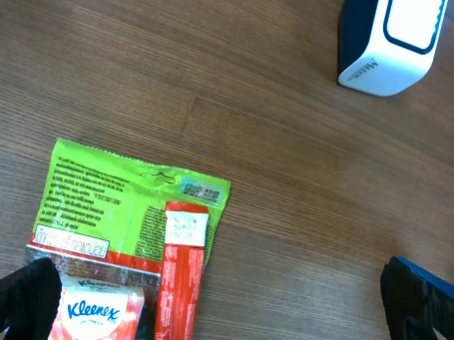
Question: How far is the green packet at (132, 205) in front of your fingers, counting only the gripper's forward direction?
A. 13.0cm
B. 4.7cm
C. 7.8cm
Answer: A. 13.0cm

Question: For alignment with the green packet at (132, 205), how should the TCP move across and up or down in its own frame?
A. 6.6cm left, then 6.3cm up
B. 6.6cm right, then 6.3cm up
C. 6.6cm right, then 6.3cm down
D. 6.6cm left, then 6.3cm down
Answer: D. 6.6cm left, then 6.3cm down

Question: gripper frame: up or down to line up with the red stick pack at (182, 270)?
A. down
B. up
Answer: A. down

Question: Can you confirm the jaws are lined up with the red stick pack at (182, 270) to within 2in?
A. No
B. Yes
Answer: A. No

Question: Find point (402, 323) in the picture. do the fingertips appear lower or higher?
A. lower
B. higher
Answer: B. higher

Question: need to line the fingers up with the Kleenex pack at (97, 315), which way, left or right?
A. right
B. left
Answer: B. left

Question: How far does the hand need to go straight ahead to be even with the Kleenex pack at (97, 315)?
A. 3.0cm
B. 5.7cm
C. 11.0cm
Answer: B. 5.7cm

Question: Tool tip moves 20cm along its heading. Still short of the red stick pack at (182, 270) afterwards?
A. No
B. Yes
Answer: A. No

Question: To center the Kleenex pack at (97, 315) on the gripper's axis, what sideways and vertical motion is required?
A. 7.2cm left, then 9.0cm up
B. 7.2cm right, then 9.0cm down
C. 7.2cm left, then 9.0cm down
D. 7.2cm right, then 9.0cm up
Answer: C. 7.2cm left, then 9.0cm down

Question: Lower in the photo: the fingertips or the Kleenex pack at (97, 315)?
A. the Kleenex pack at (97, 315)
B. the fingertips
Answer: A. the Kleenex pack at (97, 315)

